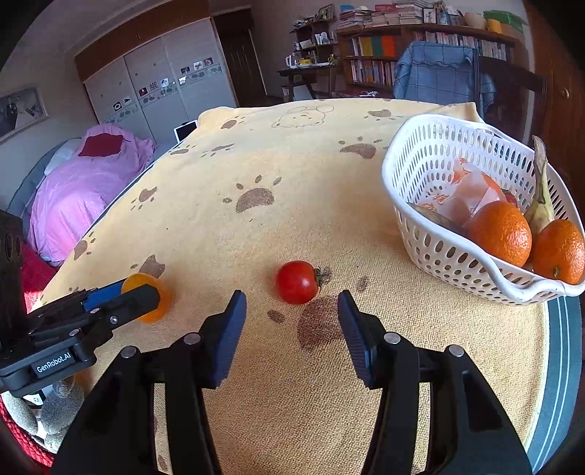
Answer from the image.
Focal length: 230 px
1. In photo terms, if a rope tied to the white basket near column 431, row 234 is pulled leftwards, does the white basket near column 431, row 234 move toward the centre or away from the centre?
Toward the centre
2. Which half of a mirrored copy of this photo contains the part of the white basket near column 431, row 234, left or right?
Left
